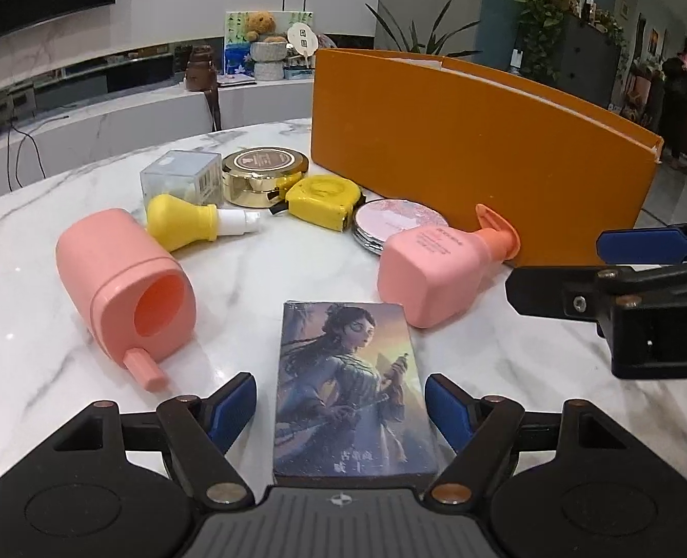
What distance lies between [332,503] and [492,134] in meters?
0.232

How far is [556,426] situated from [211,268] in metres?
0.202

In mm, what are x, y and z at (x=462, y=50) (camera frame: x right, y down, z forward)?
(697, -1353, 1898)

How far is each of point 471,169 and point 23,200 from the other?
43.4 centimetres

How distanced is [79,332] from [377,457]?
17.3 cm

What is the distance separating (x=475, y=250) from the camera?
19.0 centimetres

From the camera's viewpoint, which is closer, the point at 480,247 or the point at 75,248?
the point at 75,248

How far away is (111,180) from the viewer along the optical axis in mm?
331

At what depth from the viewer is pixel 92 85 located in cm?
111.9

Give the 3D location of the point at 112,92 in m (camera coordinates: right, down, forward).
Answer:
(-0.915, -0.752, 1.189)

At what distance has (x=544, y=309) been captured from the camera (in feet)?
0.401

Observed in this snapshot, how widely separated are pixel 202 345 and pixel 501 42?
2.634m

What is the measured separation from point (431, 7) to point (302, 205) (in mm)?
2014

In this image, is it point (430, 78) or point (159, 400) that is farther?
point (430, 78)

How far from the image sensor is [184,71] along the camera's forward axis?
132.4cm

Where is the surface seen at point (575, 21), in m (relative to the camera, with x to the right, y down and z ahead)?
(1.559, -1.746, 1.782)

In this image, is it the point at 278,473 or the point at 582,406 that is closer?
the point at 582,406

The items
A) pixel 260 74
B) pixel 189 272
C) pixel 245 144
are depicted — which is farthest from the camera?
pixel 260 74

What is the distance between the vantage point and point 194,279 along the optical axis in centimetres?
21.8

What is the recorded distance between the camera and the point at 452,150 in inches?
9.83

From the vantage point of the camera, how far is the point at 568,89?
2124 millimetres

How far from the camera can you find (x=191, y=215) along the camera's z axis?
0.225 metres

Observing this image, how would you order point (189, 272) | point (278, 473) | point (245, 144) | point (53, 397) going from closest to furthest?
point (278, 473) → point (53, 397) → point (189, 272) → point (245, 144)
